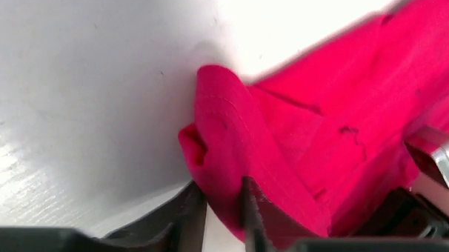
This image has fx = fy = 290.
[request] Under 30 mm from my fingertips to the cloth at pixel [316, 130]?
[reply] no
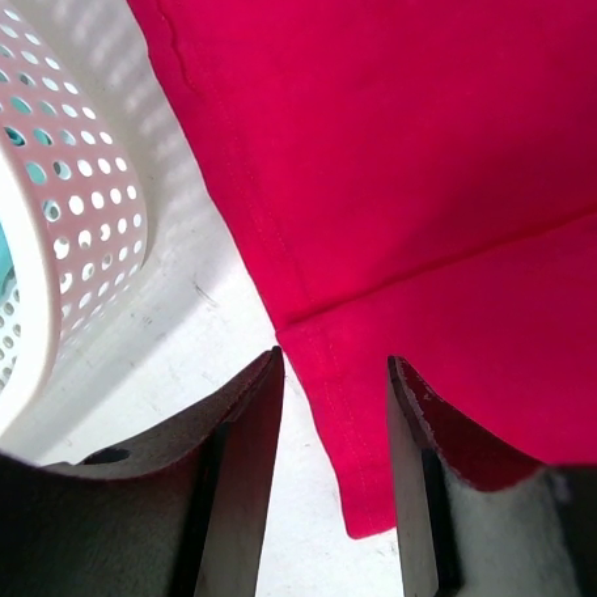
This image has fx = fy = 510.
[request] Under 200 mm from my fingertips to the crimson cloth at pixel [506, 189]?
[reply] yes
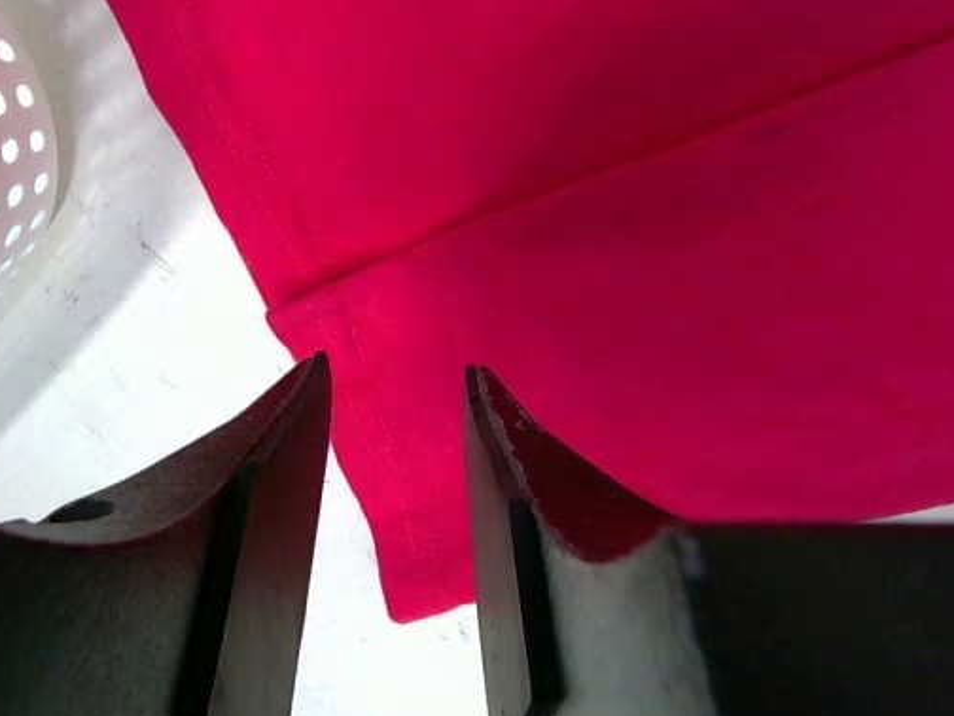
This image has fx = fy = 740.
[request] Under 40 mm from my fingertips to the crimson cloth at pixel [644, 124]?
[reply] no
